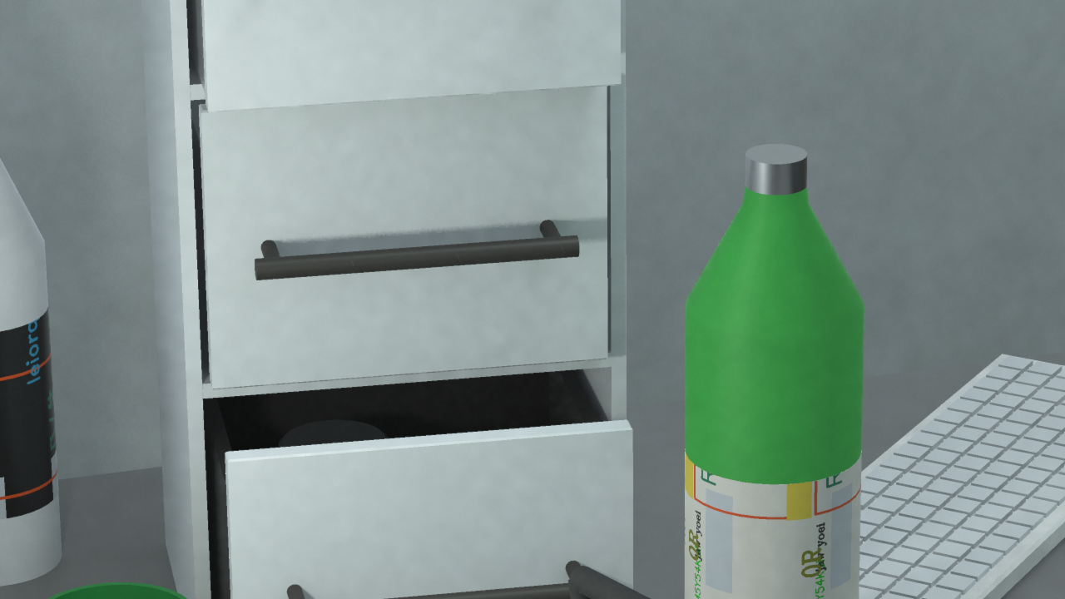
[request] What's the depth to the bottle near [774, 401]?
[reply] That's 2.09 m.
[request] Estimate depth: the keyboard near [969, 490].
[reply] About 2.43 m.
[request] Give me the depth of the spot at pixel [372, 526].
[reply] It's about 2.16 m away.
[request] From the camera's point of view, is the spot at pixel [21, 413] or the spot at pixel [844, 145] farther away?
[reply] That's the spot at pixel [844, 145].
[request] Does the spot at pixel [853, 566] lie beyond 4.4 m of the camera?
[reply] no
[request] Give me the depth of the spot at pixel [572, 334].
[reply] It's roughly 2.21 m from the lens.
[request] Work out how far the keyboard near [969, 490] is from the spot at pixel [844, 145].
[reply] The distance is about 0.55 m.
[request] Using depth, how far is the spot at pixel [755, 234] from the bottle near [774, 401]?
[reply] Roughly 0.08 m in a straight line.
